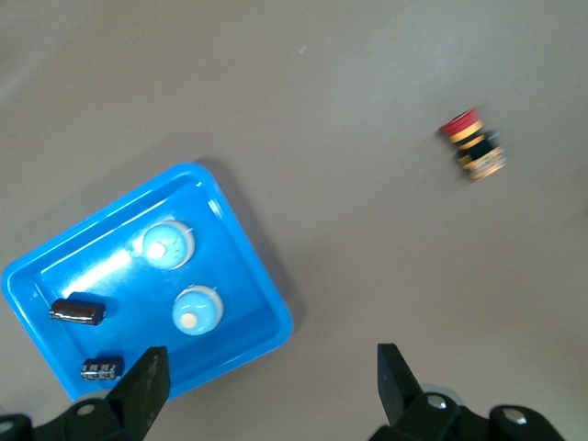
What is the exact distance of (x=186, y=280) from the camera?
48.2 cm

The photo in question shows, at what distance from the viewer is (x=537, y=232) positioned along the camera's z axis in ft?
1.460

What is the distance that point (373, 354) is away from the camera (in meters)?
0.481

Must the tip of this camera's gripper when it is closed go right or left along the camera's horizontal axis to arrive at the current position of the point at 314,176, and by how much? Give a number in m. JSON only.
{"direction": "right", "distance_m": 0.034}

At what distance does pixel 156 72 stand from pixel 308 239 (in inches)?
11.33

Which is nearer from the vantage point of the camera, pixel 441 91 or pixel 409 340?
pixel 441 91

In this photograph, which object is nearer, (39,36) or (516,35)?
(516,35)

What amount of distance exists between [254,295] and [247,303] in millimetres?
16

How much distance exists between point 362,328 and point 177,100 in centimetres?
38.3

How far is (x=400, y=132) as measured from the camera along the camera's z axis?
0.439 m

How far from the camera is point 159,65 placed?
447mm

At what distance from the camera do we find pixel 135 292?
1.603 ft

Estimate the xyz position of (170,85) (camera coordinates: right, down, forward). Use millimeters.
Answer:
(-160, -173, 449)

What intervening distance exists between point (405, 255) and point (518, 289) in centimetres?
15.3

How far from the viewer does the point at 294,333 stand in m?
0.484

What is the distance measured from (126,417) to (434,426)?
0.093 meters

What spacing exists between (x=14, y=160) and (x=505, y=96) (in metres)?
0.640

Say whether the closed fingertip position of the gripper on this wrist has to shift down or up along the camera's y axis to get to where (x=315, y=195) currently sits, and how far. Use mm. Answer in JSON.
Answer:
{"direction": "up", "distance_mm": 94}

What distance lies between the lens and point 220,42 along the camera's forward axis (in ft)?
1.439

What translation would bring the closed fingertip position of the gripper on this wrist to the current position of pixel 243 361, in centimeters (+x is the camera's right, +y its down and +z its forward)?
(-5.8, 12.1, 29.6)

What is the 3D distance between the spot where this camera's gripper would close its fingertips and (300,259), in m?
0.306

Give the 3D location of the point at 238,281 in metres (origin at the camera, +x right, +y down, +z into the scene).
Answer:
(-0.077, 0.080, 0.477)

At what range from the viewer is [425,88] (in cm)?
43.1

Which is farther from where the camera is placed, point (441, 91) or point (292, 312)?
point (292, 312)

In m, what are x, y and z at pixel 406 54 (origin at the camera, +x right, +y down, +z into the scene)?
(0.134, -0.202, 0.427)
